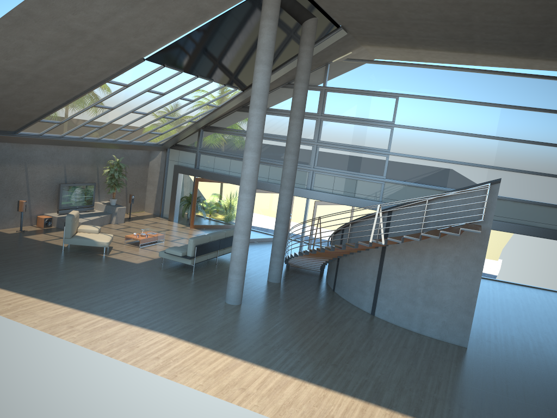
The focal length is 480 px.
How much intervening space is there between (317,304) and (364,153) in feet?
20.1

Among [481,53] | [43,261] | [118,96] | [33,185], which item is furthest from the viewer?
[33,185]

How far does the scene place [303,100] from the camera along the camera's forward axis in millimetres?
12403

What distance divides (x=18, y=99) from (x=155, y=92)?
3494 mm

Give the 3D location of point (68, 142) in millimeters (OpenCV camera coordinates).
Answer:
(-6553, -2060, 15036)

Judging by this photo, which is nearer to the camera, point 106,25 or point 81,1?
point 81,1

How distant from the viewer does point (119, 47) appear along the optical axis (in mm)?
10459

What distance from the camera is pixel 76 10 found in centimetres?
865

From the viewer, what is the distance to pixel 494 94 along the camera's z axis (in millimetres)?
14641

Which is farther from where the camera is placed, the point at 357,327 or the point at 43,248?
the point at 43,248

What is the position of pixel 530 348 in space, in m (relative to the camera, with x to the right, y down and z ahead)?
(5.62, 3.10, 10.76)

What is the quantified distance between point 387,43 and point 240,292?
29.1ft

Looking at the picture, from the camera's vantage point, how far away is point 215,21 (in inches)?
418

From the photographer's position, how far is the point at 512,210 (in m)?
14.8

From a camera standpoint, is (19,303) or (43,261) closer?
(19,303)

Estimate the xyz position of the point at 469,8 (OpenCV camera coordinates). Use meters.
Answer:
(4.12, -4.31, 10.40)

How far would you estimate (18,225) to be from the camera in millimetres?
15195

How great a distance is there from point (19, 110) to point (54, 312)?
18.5 feet

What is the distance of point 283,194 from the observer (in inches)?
501

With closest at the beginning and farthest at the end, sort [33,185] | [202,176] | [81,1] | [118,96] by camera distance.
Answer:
[81,1]
[118,96]
[33,185]
[202,176]

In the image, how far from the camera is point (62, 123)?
13.5m

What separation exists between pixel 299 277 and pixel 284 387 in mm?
6383

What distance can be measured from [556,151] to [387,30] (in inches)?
248
